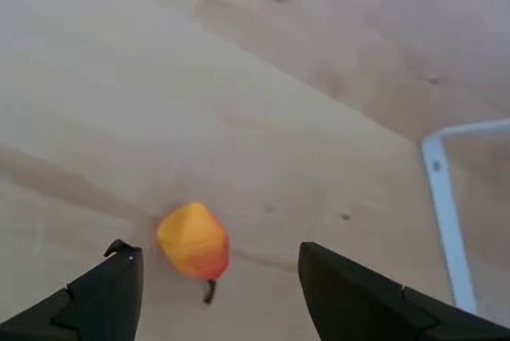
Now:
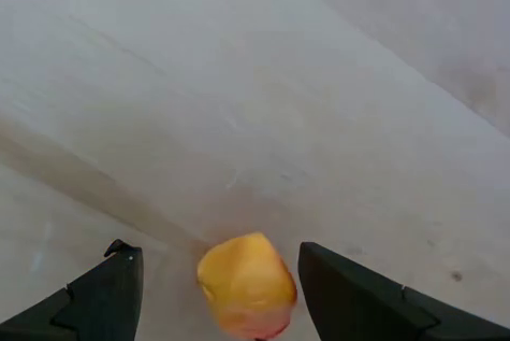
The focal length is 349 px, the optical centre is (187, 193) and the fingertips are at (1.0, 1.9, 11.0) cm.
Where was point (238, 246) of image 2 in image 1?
[185, 214]
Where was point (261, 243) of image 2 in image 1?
[201, 210]
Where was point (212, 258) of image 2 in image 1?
[166, 225]
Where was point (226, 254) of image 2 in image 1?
[176, 221]
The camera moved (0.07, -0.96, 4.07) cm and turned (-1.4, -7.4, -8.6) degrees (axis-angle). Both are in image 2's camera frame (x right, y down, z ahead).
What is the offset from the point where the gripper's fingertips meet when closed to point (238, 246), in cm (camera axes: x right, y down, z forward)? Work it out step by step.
Same point in image 1: (185, 214)
Lens distortion: small
With the camera's turn undone = (185, 214) rotated by (1.4, 7.4, 8.6) degrees = (228, 208)
Disparity in y = 208 - 246 = -38 px
Pixels from centre = 208 - 193 = 15 px
Depth = (focal length · move down - pixels from centre · move ahead) / disparity = (349 · (-0.96) - 15 · 4.07) / (-38) = (-335.04 - 61.05) / (-38) = -396.09 / (-38) = 10.4 cm
Right of the camera = (x - centre x) · depth / focal length = (238 - 187) · 10.4 / 349 = 1.5 cm
Down from the camera = (y - centre y) · depth / focal length = (246 - 193) · 10.4 / 349 = 1.6 cm
Offset = (right, down, depth) - fingertips = (1.5, 1.6, 10.4) - (1.0, 1.9, 11.0) = (0.5, -0.3, -0.6) cm
If I closed now, would that point be between the fingertips? yes
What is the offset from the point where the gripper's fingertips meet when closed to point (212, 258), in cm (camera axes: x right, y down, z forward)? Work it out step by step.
Same point in image 1: (166, 225)
Lens distortion: small
With the camera's turn undone = (166, 225) rotated by (1.4, 7.4, 8.6) degrees = (207, 216)
Disparity in y = 216 - 258 = -42 px
Pixels from centre = 216 - 193 = 23 px
Depth = (focal length · move down - pixels from centre · move ahead) / disparity = (349 · (-0.96) - 23 · 4.07) / (-42) = (-335.04 - 93.61) / (-42) = -428.65 / (-42) = 10.2 cm
Right of the camera = (x - centre x) · depth / focal length = (212 - 187) · 10.2 / 349 = 0.7 cm
Down from the camera = (y - centre y) · depth / focal length = (258 - 193) · 10.2 / 349 = 1.9 cm
Offset = (right, down, depth) - fingertips = (0.7, 1.9, 10.2) - (1.0, 1.9, 11.0) = (-0.3, 0.0, -0.8) cm
If I closed now, would that point be between the fingertips? yes
